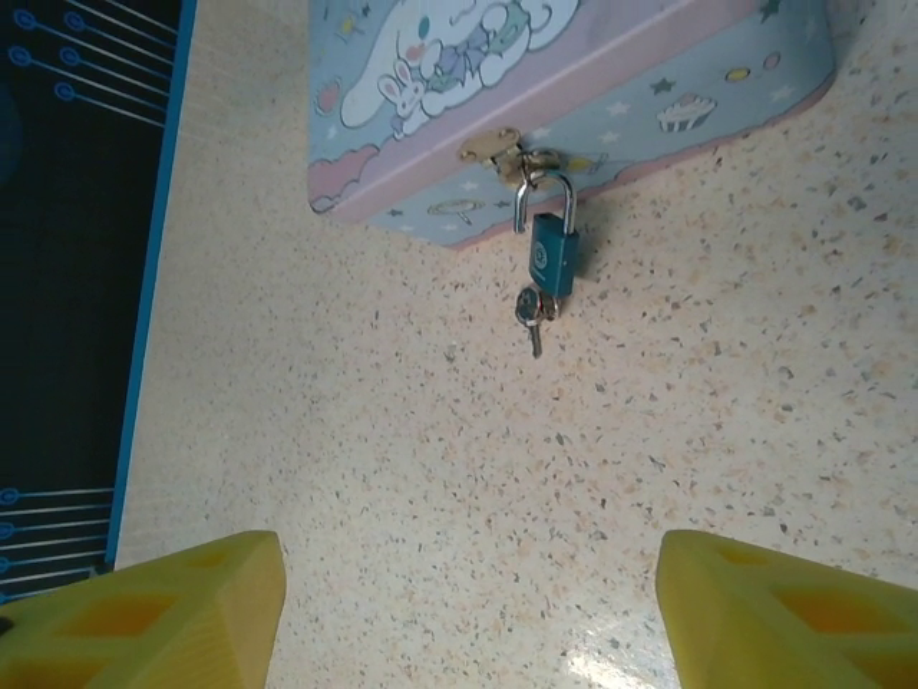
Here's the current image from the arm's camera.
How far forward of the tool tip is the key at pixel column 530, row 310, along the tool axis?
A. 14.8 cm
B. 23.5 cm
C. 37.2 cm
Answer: A
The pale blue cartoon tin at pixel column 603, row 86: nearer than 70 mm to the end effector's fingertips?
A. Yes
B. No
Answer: B
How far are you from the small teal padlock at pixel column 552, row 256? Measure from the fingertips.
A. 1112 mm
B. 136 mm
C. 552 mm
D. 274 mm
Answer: B
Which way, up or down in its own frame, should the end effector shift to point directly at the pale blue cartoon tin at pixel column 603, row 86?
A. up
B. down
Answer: A
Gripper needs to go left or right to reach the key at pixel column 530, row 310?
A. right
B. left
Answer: A
